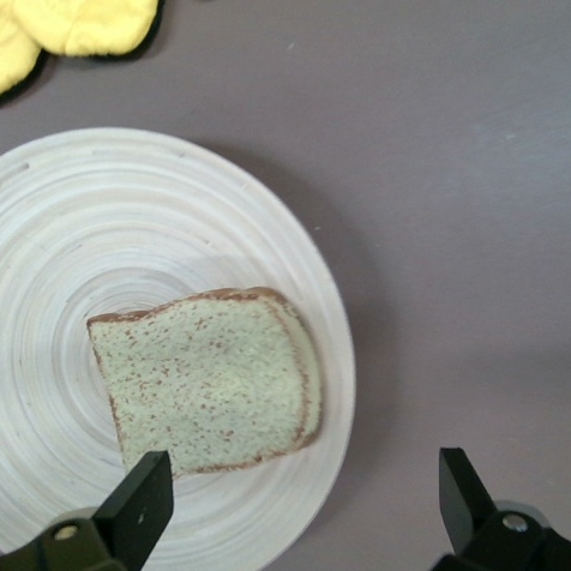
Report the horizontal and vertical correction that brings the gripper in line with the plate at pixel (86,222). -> left 14.7 cm and up 8.7 cm
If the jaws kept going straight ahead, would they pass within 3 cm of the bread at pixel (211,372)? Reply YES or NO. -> NO
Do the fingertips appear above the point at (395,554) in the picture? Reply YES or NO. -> YES
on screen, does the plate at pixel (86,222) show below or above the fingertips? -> above
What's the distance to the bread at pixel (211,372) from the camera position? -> approximately 27.6 cm
